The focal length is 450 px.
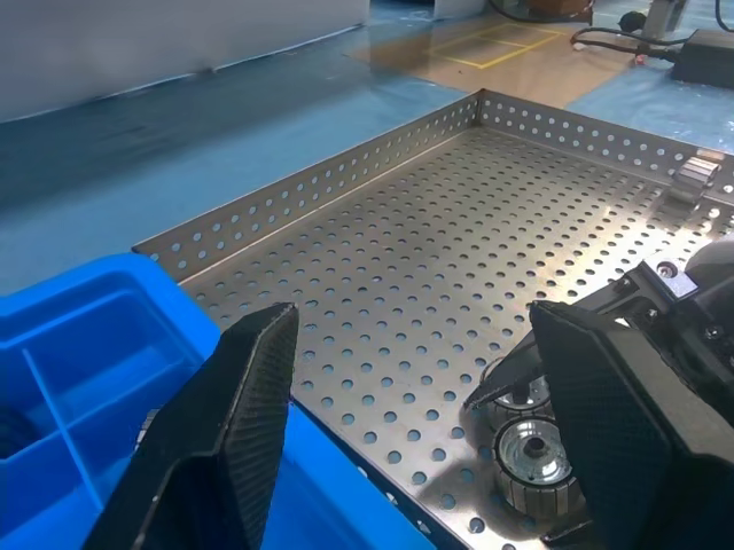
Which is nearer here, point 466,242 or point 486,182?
point 466,242

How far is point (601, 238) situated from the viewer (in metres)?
0.345

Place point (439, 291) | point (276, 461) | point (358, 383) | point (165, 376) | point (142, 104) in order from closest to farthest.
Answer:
1. point (276, 461)
2. point (165, 376)
3. point (358, 383)
4. point (439, 291)
5. point (142, 104)

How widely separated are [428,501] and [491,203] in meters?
0.262

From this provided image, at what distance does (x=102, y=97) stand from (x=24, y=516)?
21.51 inches

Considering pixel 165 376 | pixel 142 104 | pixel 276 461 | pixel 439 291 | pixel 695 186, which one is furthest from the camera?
pixel 142 104

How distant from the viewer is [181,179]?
41.9 cm

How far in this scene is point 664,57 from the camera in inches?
27.19

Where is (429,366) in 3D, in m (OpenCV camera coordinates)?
(0.035, 0.048, 0.251)

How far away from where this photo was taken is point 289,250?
1.104 ft

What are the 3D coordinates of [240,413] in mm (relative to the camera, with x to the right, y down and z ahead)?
(-19, 20, 67)

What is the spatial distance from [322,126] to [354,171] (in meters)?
0.145

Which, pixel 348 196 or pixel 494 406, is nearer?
pixel 494 406

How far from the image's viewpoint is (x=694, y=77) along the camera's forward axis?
65.0cm

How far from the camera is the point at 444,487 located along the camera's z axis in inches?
7.79

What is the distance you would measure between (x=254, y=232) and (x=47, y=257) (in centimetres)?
15.3

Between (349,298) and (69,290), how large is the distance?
155 mm

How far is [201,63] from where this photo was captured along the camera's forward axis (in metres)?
0.642

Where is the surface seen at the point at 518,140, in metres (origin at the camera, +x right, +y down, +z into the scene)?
(0.164, -0.151, 0.484)

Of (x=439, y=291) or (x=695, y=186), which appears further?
(x=695, y=186)

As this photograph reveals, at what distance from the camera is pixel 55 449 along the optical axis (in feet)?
0.599

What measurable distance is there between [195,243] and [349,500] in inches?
8.65

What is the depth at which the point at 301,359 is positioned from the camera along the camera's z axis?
0.255 metres
